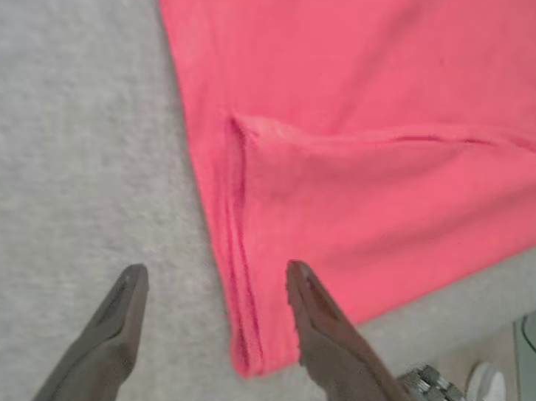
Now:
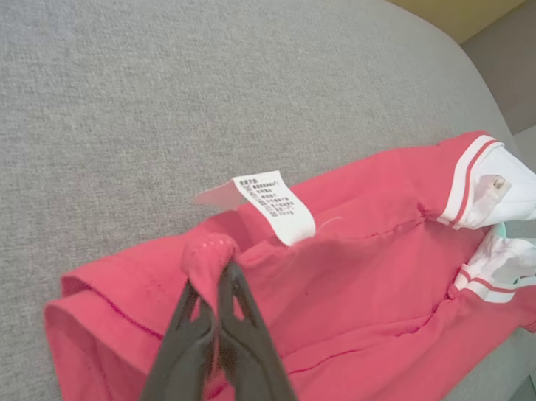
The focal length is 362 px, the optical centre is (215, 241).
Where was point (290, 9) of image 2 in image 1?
out of view
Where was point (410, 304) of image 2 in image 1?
out of view
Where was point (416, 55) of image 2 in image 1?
out of view
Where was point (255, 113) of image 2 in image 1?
out of view
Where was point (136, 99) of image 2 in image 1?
out of view
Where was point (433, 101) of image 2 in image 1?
out of view
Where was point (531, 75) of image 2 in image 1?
out of view
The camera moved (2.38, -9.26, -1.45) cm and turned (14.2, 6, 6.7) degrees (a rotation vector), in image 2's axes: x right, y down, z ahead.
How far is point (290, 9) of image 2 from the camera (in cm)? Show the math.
Match in image 1: out of view, so can't triangulate
Depth ≈ 29.1 cm
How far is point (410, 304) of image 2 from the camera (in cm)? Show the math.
Match in image 1: out of view, so can't triangulate
Depth ≈ 25.1 cm
